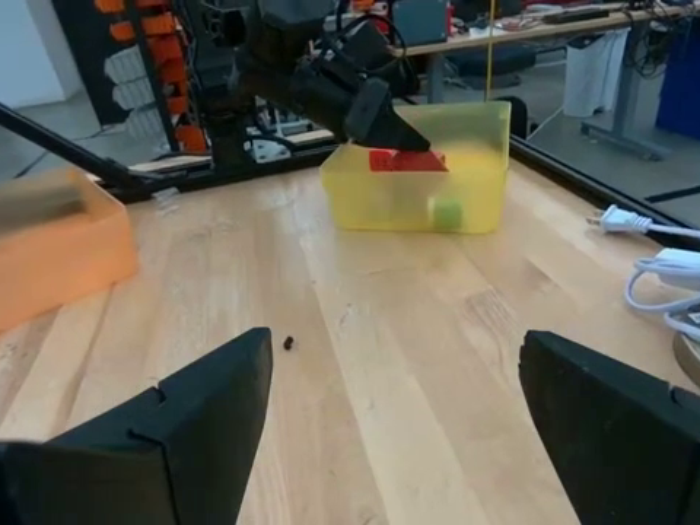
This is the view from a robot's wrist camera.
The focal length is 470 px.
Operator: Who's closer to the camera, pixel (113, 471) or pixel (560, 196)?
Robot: pixel (113, 471)
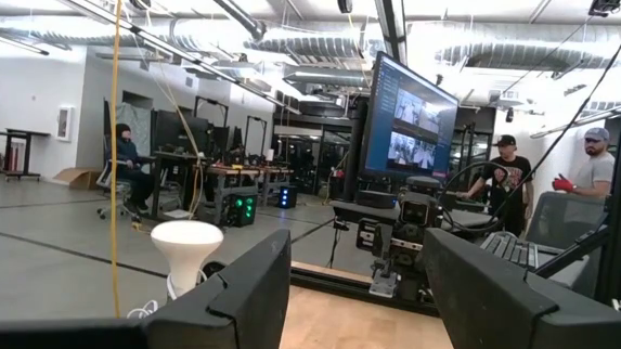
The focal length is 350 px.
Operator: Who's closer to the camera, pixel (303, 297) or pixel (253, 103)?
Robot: pixel (303, 297)
